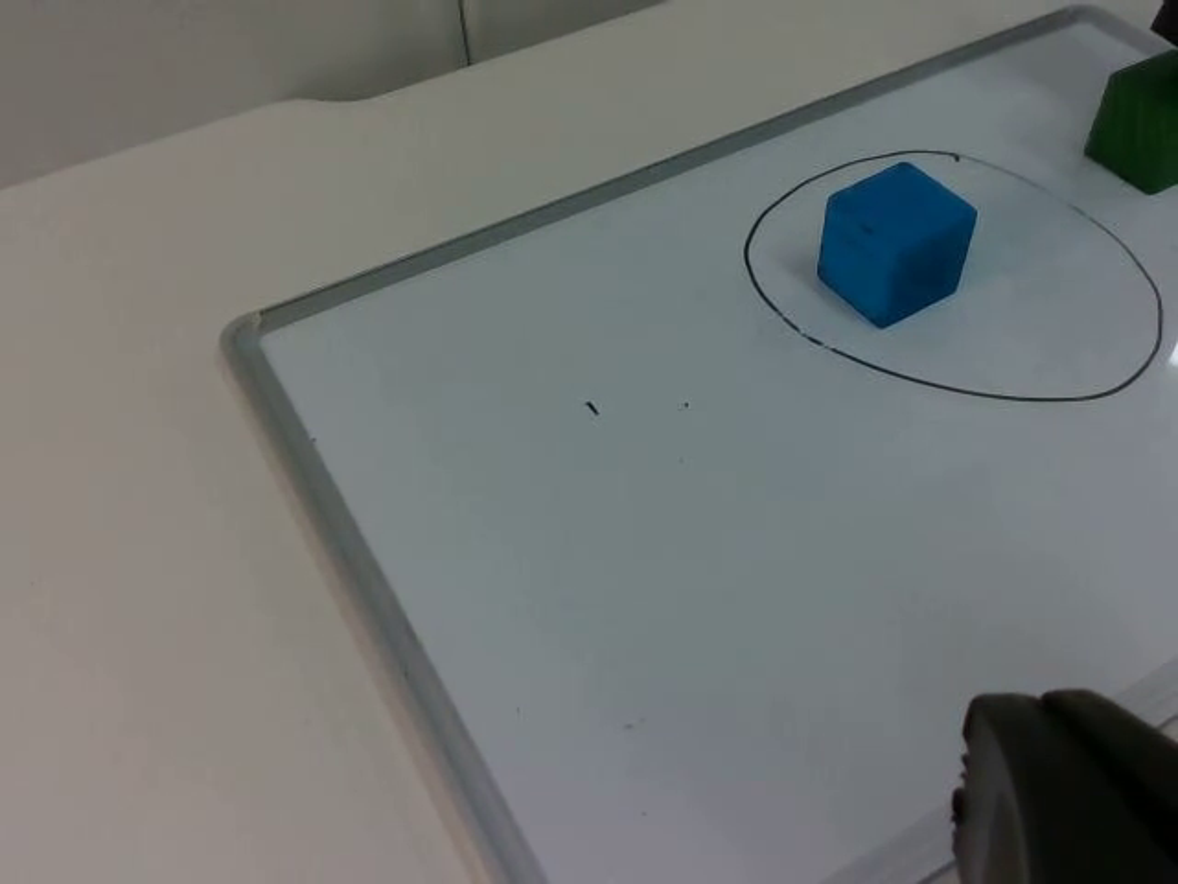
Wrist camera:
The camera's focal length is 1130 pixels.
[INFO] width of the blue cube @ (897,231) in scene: 8 cm
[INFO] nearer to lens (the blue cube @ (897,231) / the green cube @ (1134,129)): The blue cube
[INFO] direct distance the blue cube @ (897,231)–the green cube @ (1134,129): 19 cm
